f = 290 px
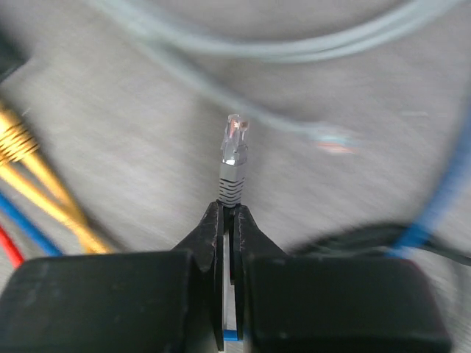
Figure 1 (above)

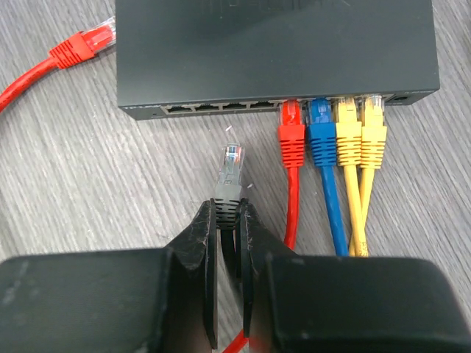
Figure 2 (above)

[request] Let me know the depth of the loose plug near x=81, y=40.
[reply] 156 millimetres
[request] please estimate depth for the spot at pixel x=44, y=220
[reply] 161 millimetres
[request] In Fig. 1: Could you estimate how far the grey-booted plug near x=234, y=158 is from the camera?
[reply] 140 millimetres
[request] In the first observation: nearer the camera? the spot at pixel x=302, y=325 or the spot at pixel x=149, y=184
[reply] the spot at pixel x=302, y=325
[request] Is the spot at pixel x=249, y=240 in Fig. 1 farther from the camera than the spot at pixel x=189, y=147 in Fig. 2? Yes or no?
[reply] no
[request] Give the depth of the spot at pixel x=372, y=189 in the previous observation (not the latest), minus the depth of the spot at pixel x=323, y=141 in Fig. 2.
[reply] 30 millimetres
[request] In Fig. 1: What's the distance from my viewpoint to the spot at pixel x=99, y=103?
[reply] 149 millimetres
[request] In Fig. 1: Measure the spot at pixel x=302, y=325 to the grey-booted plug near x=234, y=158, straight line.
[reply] 114 millimetres
